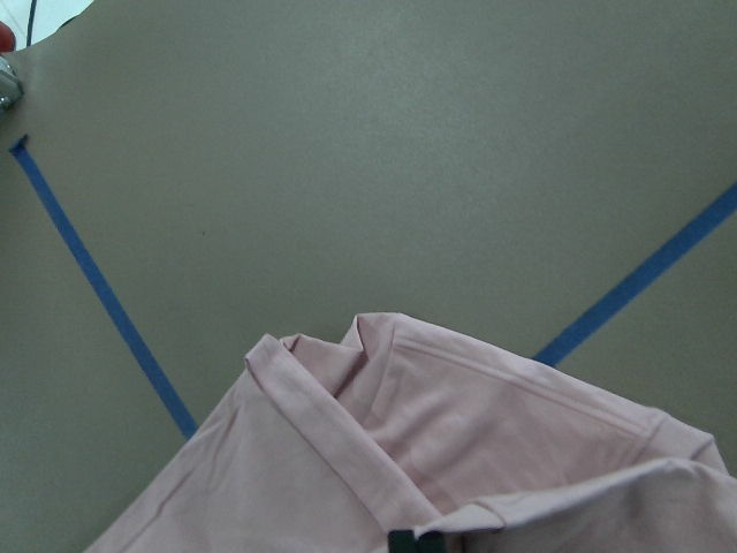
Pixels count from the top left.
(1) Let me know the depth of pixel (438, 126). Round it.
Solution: 31 cm
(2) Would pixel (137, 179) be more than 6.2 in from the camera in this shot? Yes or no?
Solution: yes
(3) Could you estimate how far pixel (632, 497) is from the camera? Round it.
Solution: 22 cm
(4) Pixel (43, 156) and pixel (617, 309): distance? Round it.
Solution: 39 cm
